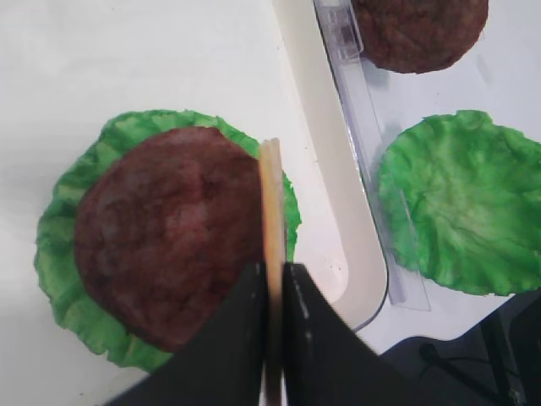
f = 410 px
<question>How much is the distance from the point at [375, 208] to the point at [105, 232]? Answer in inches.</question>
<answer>Around 7.0 in.</answer>
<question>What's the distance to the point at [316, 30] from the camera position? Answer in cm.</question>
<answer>About 23.7 cm from the camera.</answer>
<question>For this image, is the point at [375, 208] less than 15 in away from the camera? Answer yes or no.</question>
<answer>yes</answer>
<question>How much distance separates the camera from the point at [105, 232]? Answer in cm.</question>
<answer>Approximately 14.5 cm.</answer>
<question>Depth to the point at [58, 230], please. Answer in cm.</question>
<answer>Roughly 15.9 cm from the viewpoint.</answer>
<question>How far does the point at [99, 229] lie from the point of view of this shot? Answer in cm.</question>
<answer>The point at [99, 229] sits about 14.6 cm away.</answer>
